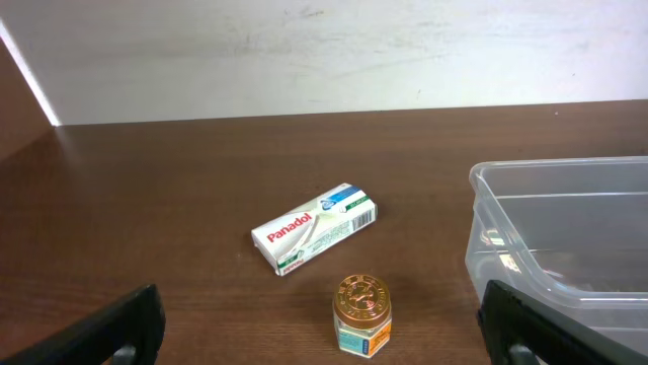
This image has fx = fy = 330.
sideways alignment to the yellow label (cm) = 4 to the right
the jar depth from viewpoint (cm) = 23
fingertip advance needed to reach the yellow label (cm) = 9
